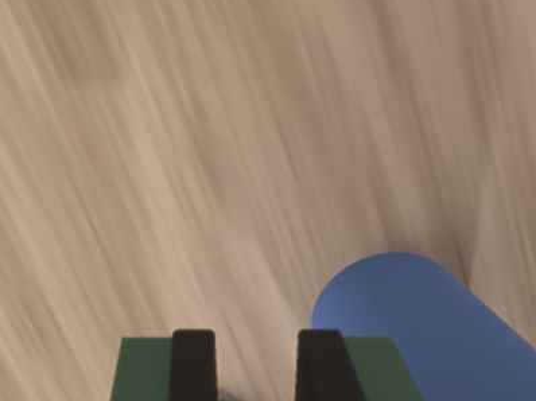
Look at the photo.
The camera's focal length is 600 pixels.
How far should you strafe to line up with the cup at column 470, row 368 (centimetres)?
right by 4.6 cm
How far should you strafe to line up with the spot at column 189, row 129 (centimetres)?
left by 1.3 cm
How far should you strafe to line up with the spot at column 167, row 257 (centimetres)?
left by 1.9 cm
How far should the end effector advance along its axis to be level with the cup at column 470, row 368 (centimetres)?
1.4 cm
